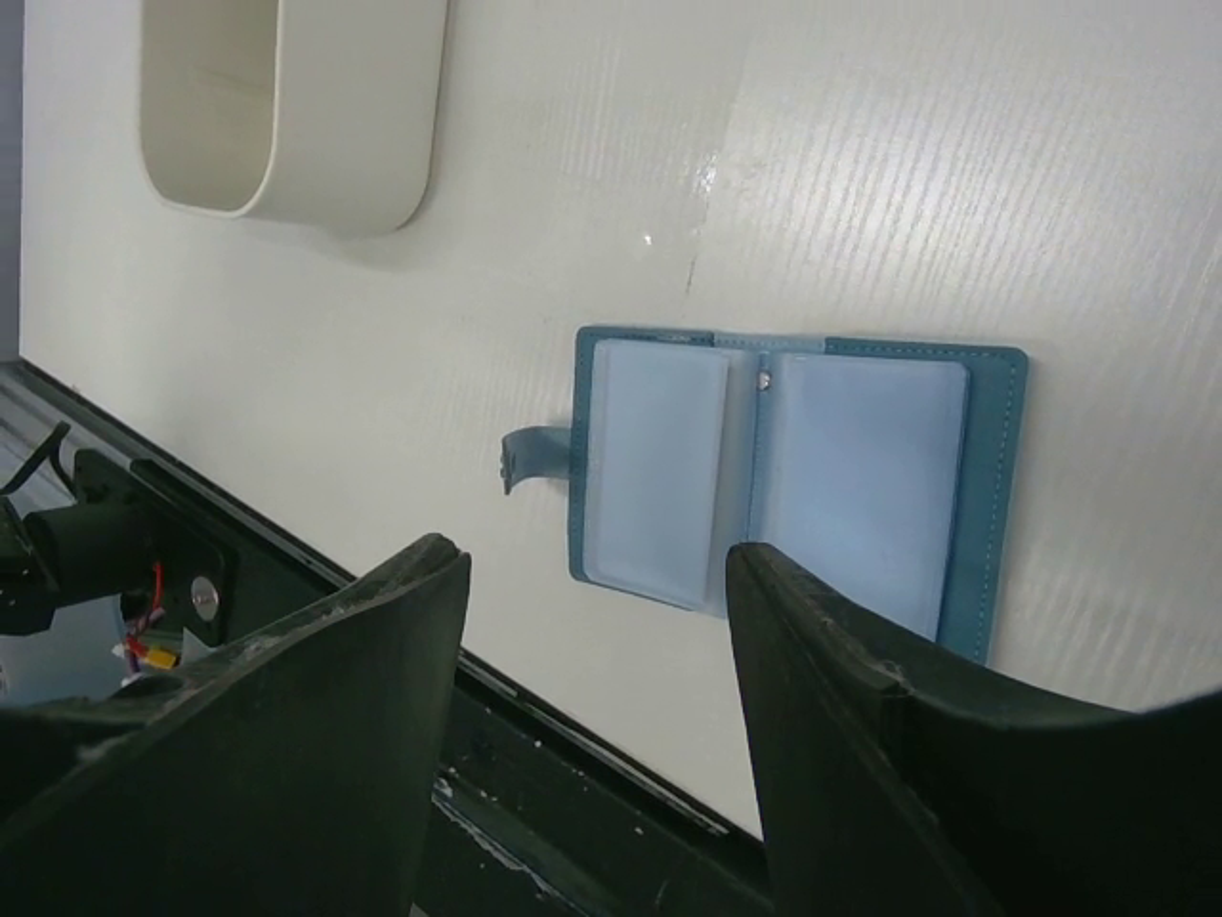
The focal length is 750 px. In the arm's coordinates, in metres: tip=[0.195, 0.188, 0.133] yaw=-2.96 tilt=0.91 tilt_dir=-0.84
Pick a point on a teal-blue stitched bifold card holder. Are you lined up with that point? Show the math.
Teal-blue stitched bifold card holder: at (860, 457)
Where the gripper would land if it went straight down: (794, 479)
Offset right in the picture ≈ 0.020 m
Offset up in the picture ≈ 0.009 m
Picture right, in the arm's axes = (cos(yaw), sin(yaw)) = (cos(-2.96), sin(-2.96)) = (-0.984, -0.181)
Picture up, in the arm's axes = (-sin(yaw), cos(yaw)) = (0.181, -0.984)
Move = offset right × picture right + offset up × picture up = 0.020 × (-0.984, -0.181) + 0.009 × (0.181, -0.984) = (-0.018, -0.012) m
Target = tip + move = (0.195, 0.188) + (-0.018, -0.012) = (0.177, 0.176) m
Length of the move = √((-0.018)² + (-0.012)²) = 0.022 m
Lined up (within 0.02 m)? 0.022 ≥ 0.02, so no
